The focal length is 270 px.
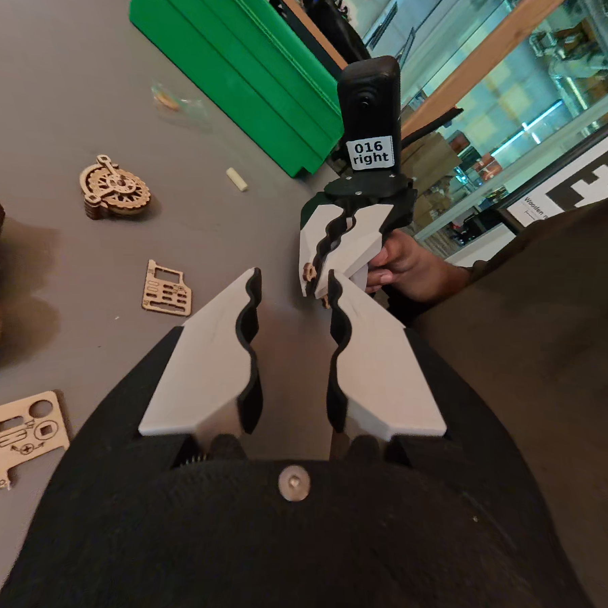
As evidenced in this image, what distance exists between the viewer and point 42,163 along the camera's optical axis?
16.3 cm

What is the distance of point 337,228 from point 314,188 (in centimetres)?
25.0

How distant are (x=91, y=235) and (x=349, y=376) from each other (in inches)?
6.95

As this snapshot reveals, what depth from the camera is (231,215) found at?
26.0 centimetres

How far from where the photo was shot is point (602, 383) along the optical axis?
0.541 feet

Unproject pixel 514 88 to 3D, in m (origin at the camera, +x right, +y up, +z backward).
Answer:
(3.483, 3.599, -4.492)

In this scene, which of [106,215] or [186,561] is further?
[106,215]

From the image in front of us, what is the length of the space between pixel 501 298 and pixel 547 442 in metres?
0.140

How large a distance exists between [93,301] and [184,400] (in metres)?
0.116

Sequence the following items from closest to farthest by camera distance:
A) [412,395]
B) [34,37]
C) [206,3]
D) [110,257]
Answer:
[412,395]
[110,257]
[34,37]
[206,3]

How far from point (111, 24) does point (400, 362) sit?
1.486 feet

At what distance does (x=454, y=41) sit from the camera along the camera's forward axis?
13.970 feet

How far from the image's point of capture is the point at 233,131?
0.349 m

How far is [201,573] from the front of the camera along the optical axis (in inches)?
1.61

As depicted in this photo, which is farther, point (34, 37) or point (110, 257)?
point (34, 37)

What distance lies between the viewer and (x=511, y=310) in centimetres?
24.8

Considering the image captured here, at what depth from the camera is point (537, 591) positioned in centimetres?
4.1

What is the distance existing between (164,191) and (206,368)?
0.198 metres

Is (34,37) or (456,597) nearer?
(456,597)

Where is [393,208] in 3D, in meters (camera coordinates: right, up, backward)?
(0.067, 0.073, -0.205)

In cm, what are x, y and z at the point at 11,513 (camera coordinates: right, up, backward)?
(-10.3, -7.3, -9.6)

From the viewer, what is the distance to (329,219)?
0.211 metres

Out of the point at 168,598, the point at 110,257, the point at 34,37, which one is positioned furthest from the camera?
the point at 34,37
